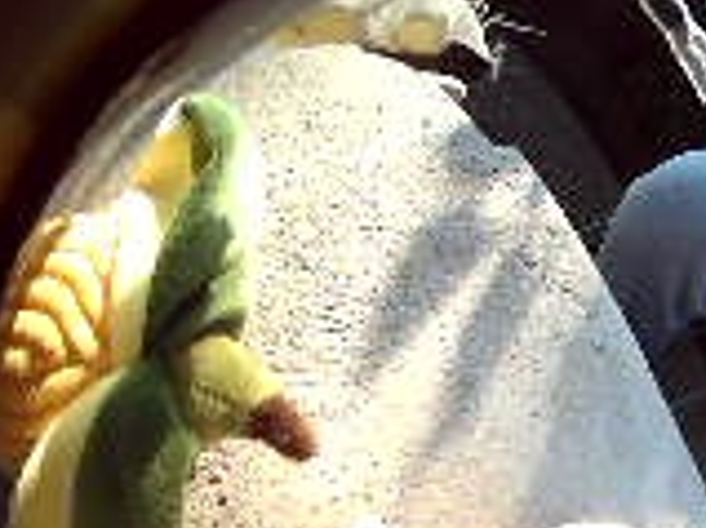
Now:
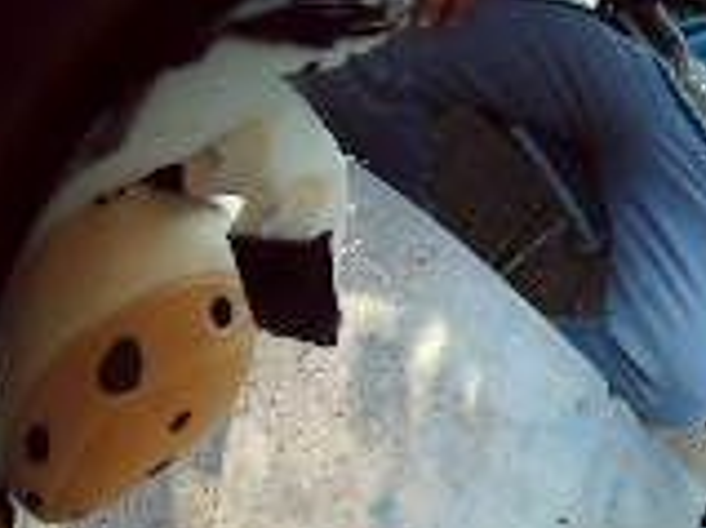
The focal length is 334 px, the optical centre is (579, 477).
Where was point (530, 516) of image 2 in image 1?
out of view
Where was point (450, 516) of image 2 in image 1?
out of view
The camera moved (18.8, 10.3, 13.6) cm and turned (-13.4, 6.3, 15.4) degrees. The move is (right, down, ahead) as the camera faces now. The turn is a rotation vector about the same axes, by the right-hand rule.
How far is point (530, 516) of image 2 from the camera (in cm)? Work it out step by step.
Same point in image 1: out of view, so can't triangulate
Estimated depth ≈ 29.3 cm
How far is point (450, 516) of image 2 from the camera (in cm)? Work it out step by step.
Same point in image 1: out of view, so can't triangulate
Estimated depth ≈ 22.6 cm
